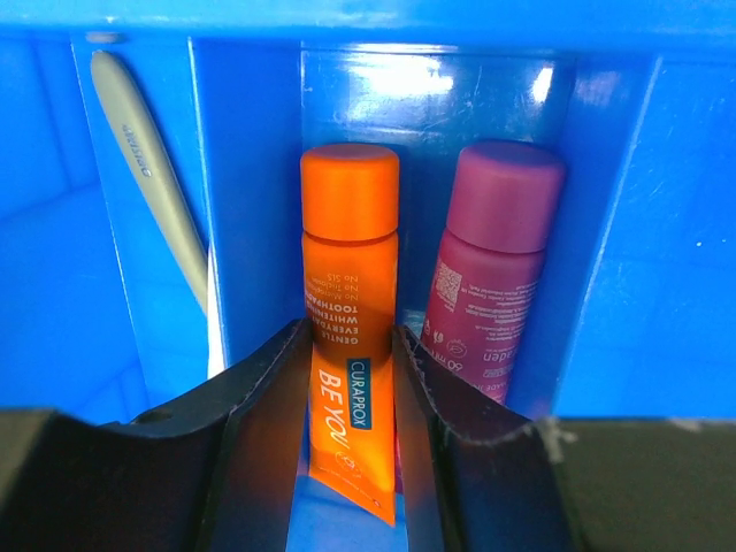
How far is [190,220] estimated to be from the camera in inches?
6.49

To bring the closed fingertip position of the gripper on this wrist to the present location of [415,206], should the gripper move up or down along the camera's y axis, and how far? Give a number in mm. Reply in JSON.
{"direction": "up", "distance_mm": 41}

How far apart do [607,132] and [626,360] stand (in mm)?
99

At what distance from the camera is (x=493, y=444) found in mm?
41

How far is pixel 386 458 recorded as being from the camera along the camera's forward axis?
16.7 centimetres

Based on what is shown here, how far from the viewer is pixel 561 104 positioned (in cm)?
12.5

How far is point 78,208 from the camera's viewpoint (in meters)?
0.16

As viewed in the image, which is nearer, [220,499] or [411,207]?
[220,499]

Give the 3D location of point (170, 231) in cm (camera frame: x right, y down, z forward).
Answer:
(-7.1, -1.8, 16.4)

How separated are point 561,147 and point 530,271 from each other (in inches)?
1.42

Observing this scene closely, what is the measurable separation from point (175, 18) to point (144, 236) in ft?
0.43

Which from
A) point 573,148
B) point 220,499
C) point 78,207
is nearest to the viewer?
point 220,499

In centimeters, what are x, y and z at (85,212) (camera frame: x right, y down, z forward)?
(-10.4, -2.6, 16.6)

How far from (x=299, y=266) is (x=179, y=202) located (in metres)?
0.05

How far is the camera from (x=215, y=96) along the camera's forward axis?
98 mm

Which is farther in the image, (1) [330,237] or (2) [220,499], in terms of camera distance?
(1) [330,237]

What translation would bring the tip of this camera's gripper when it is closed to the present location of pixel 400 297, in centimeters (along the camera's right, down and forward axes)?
(1.8, -1.1, 1.4)

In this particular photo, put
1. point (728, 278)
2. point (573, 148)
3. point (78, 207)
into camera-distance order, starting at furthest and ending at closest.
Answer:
point (78, 207) > point (728, 278) > point (573, 148)

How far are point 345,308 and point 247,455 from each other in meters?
0.07

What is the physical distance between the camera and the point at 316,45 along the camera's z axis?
5.17 inches

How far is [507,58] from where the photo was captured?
0.12 meters

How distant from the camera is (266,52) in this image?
0.12 meters

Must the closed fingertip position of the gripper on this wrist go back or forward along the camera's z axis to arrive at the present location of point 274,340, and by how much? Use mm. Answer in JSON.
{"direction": "back", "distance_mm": 27}

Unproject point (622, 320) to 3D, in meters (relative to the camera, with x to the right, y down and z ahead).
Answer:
(0.086, 0.013, 0.150)

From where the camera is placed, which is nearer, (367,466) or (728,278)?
(728,278)

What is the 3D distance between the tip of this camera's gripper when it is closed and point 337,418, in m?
0.03

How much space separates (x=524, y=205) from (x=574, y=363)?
3.07 inches
